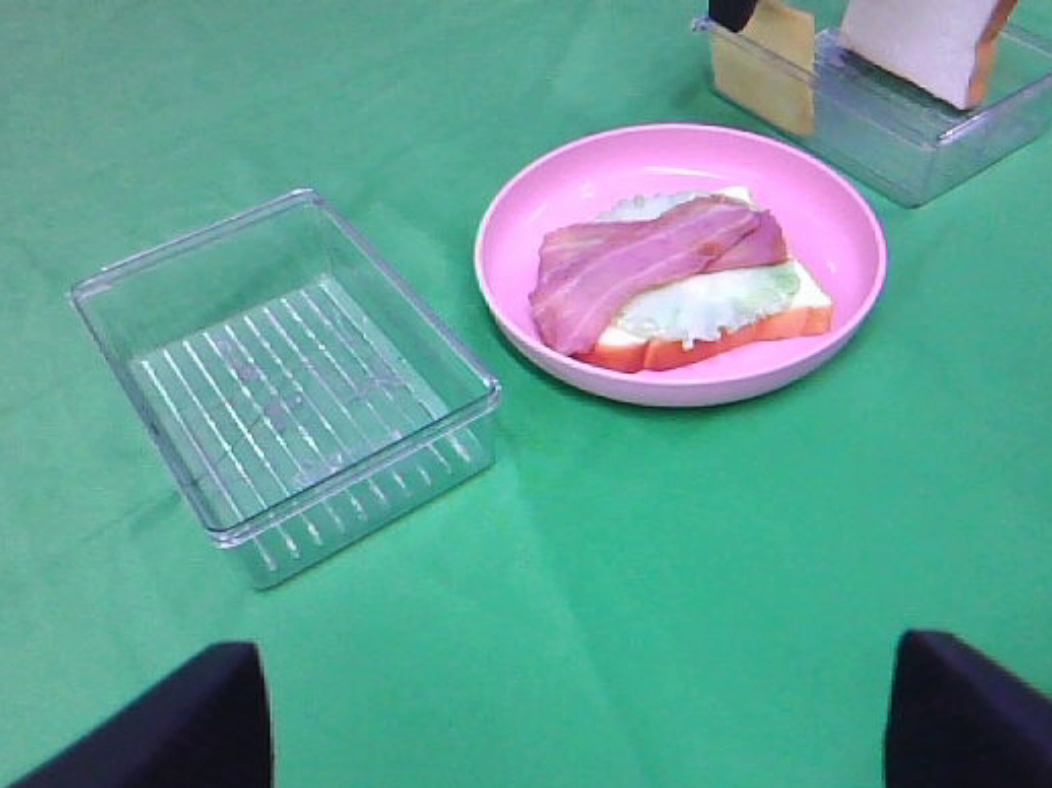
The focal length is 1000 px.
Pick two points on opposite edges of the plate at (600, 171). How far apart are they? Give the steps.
True span ≈ 20.5 cm
Edges: (476, 265), (886, 265)
Apparent span = 886 - 476 = 410 px
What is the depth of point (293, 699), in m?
0.390
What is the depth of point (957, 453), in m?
0.458
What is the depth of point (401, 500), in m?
0.438
